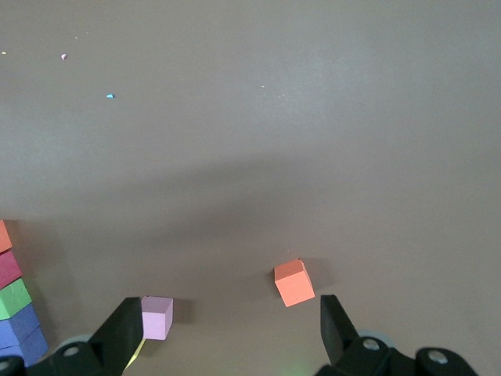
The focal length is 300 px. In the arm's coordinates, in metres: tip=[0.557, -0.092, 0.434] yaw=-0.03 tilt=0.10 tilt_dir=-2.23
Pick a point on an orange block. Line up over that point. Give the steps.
Orange block: pixel (293, 282)
Spot straight below the gripper: (257, 176)
Gap right in the picture ≈ 0.068 m
Gap up in the picture ≈ -0.197 m
Picture right, in the arm's axes = (cos(yaw), sin(yaw)) = (cos(-0.03), sin(-0.03)) = (1.000, -0.030)
Picture up, in the arm's axes = (-sin(yaw), cos(yaw)) = (0.030, 1.000)
Move = gap right × picture right + gap up × picture up = 0.068 × (1.000, -0.030) + (-0.197) × (0.030, 1.000) = (0.062, -0.199) m
Target = tip + move = (0.557, -0.092) + (0.062, -0.199) = (0.619, -0.291) m
Length of the move = √(0.062² + (-0.199)²) = 0.208 m
Lined up before the move (within 0.02 m)? 0.208 ≥ 0.02, so no
